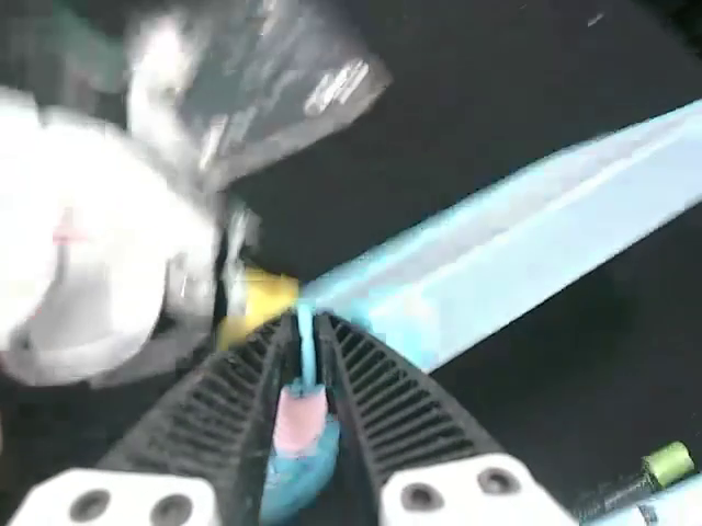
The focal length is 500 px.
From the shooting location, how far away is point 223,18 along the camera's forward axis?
11.29 inches

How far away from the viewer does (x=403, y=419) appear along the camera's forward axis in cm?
9.3

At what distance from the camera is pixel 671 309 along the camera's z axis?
0.939 feet

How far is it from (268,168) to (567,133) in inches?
7.34

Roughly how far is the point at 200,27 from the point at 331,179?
115 mm

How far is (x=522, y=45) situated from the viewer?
1.063 ft

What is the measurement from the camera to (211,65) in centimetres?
27.6

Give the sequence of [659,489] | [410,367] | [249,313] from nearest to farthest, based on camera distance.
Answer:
[410,367] → [249,313] → [659,489]

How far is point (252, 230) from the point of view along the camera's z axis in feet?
0.828

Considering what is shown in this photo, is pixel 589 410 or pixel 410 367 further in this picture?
pixel 589 410

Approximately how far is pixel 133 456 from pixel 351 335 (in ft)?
0.178

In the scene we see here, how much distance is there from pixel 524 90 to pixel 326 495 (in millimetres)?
260

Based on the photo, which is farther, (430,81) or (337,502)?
(430,81)

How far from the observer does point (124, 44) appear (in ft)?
0.886

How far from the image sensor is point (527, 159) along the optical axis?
29.8 centimetres

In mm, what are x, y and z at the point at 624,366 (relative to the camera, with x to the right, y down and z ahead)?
(152, 60, 271)

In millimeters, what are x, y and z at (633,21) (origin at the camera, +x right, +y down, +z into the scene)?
(203, -165, 351)

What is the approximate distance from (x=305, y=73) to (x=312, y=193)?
0.244 feet

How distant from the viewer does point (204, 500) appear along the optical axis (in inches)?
2.84

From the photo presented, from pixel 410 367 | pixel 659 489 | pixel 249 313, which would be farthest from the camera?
pixel 659 489

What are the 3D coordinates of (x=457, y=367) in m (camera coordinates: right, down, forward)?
(0.058, 0.057, 0.253)

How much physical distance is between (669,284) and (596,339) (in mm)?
62

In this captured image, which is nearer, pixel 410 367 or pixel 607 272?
pixel 410 367
